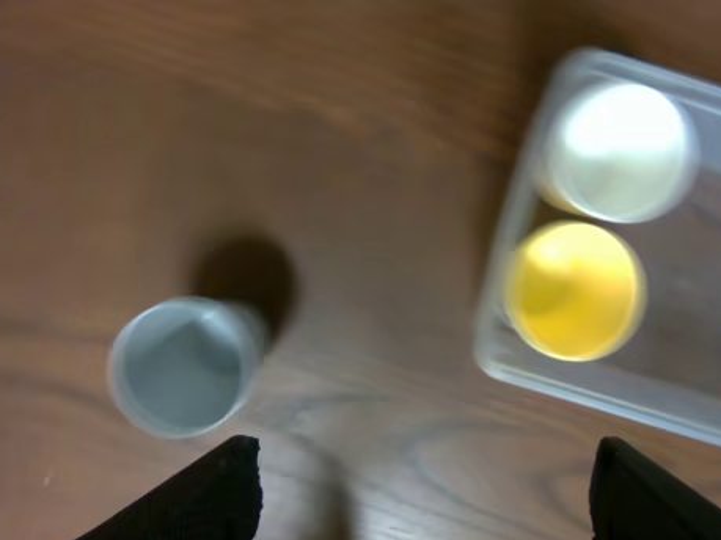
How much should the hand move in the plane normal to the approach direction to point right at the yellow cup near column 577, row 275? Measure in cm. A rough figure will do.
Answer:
Go 10cm to the right and 6cm down.
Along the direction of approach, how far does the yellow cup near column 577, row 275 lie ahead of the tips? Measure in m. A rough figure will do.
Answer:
Something like 0.21m.
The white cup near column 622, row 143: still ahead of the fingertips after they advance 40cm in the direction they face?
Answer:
no
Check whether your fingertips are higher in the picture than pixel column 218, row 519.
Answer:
Yes.
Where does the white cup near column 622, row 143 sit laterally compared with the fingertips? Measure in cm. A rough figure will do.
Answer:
From here, 11cm to the right.
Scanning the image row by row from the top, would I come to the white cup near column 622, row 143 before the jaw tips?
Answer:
Yes.
